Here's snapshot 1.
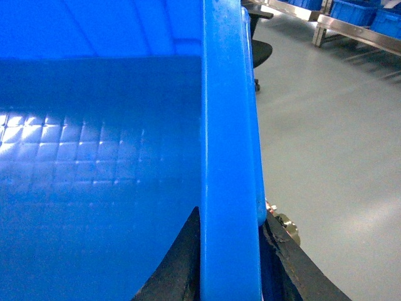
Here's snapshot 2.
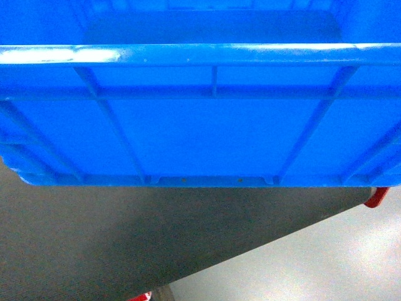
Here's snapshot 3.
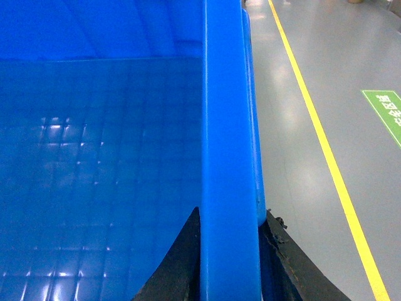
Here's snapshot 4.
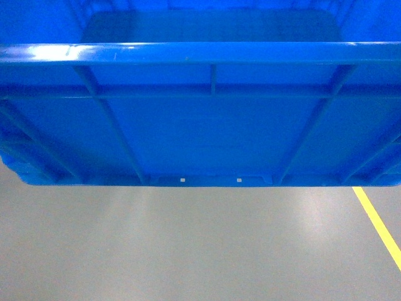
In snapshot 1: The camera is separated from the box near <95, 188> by 23.6 cm.
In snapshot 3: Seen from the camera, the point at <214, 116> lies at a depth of 8.0 cm.
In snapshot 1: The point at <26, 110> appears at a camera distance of 27.4 cm.
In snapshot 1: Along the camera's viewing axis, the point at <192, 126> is 25.4 cm out.
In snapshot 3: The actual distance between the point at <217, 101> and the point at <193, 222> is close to 3.9 cm.
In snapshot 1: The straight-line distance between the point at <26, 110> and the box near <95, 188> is 12.8 cm.
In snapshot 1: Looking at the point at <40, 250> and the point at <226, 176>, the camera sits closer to the point at <226, 176>.
